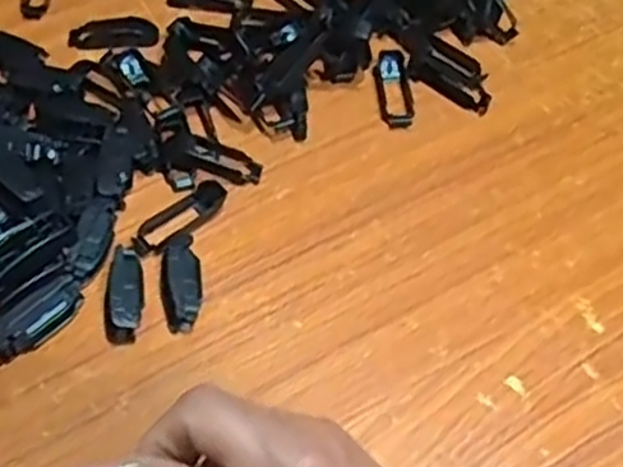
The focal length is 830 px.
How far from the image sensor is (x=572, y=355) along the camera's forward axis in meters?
0.415

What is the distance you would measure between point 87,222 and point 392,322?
16.5 centimetres

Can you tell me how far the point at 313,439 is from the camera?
28.6 cm

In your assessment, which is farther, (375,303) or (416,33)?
(416,33)

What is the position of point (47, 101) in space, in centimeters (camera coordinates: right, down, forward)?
(-15.4, -7.7, 48.0)

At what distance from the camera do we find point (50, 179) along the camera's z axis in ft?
1.444

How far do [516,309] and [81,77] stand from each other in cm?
28.4

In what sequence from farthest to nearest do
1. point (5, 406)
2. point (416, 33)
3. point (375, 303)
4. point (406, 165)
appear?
point (416, 33), point (406, 165), point (375, 303), point (5, 406)

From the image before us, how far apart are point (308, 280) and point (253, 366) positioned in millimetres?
59

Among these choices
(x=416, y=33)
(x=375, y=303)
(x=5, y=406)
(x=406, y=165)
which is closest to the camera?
(x=5, y=406)

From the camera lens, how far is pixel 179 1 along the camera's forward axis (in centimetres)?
54.9

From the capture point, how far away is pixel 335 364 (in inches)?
16.02

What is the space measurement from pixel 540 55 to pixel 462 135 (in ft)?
0.299

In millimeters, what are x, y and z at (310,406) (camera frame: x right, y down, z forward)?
(0, 81, 392)

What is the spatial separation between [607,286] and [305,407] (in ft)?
0.570

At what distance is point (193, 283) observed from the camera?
41.2 centimetres

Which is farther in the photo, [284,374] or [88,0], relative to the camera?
[88,0]

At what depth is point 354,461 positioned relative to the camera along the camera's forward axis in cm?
29.0

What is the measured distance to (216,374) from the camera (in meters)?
0.396

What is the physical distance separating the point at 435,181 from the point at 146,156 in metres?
0.163

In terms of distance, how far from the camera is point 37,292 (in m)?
0.400

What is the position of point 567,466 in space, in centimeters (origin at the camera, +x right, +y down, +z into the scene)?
(11.5, 10.5, 38.0)

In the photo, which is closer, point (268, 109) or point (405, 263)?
point (405, 263)
